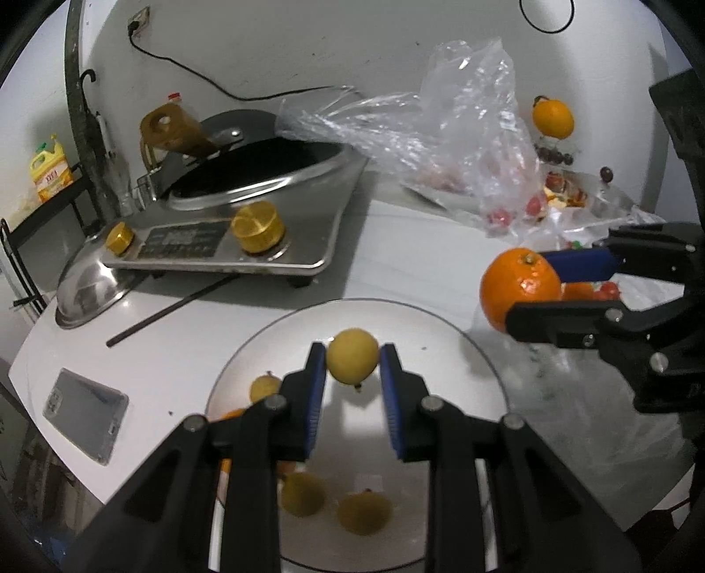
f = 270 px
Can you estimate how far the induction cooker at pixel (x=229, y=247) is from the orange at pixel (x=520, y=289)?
20.9 cm.

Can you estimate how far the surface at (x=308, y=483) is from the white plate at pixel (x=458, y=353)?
12.1 cm.

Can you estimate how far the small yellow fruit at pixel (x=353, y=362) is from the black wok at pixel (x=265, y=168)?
27.2 cm.

